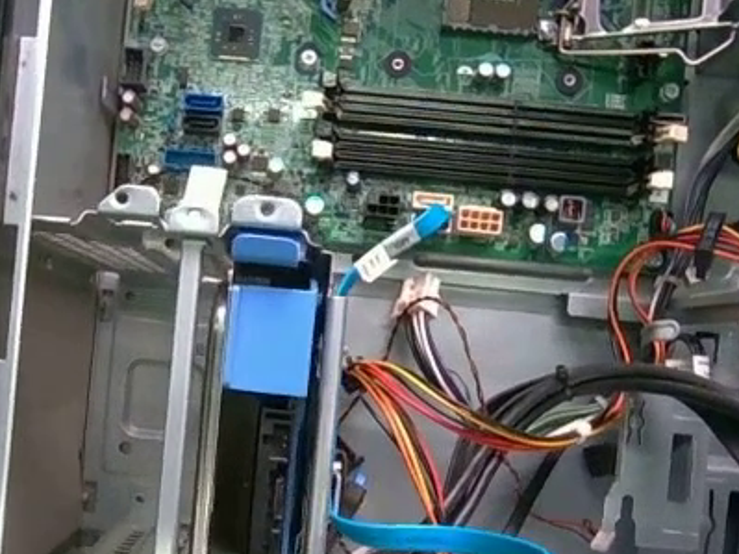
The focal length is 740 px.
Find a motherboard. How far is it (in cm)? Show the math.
Pixel: (354, 52)
Edge pixels: (125, 55), (682, 85)
Apparent span = √((682 - 125)² + (85 - 55)²) = 558 px
Real span ≈ 24.1 cm
Depth = focal length × real span / apparent span = 740 × 24.1 / 558 = 32.0 cm
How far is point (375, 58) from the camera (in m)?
0.318
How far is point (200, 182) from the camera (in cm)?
26.3
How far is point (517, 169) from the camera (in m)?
0.311
